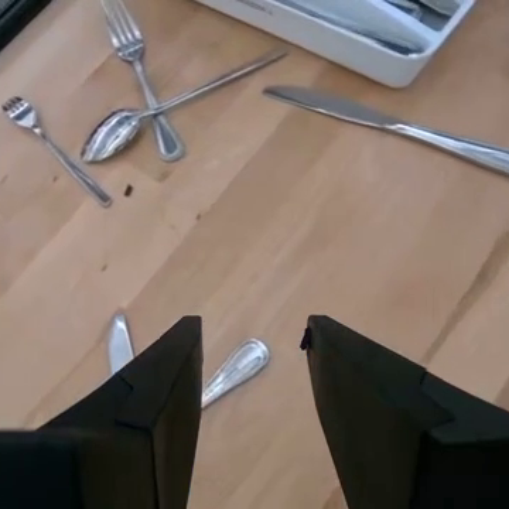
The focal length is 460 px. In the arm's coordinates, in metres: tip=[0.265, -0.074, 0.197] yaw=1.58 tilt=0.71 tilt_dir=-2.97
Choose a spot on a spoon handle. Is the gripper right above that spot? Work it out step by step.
Spoon handle: at (233, 371)
Spot straight below the gripper: (269, 396)
Offset right in the picture ≈ -0.024 m
Offset up in the picture ≈ 0.017 m
Picture right, in the arm's axes = (cos(yaw), sin(yaw)) = (cos(1.58), sin(1.58)) = (-0.009, 1.000)
Picture up, in the arm's axes = (-sin(yaw), cos(yaw)) = (-1.000, -0.009)
Move = offset right * picture right + offset up * picture up = -0.024 * (-0.009, 1.000) + 0.017 * (-1.000, -0.009) = (-0.017, -0.024) m
Target = tip + move = (0.265, -0.074) + (-0.017, -0.024) = (0.248, -0.098) m
Length of the move = sqrt((-0.017)^2 + (-0.024)^2) = 0.029 m
Lined up (within 0.02 m)? 0.029 >= 0.02, so no
